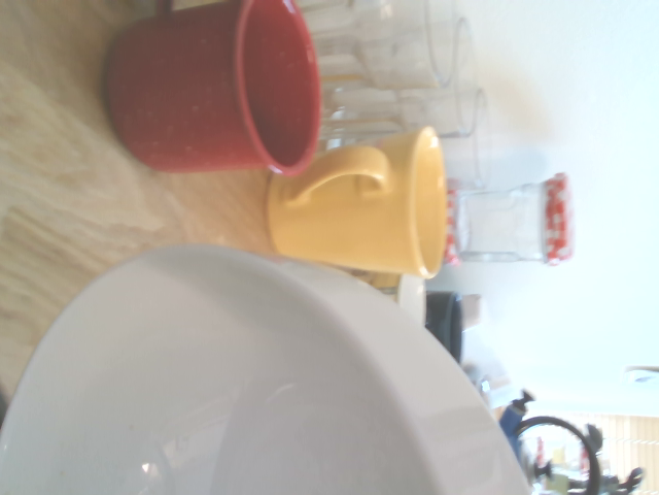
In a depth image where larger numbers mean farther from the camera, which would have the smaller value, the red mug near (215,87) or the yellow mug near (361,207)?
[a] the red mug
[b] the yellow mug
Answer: a
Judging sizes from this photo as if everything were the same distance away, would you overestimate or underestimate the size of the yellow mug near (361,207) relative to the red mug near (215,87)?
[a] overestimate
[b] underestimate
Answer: b
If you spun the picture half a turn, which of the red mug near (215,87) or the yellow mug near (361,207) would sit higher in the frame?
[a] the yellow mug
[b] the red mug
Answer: a
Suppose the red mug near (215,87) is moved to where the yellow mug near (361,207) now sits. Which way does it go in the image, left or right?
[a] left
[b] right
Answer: b
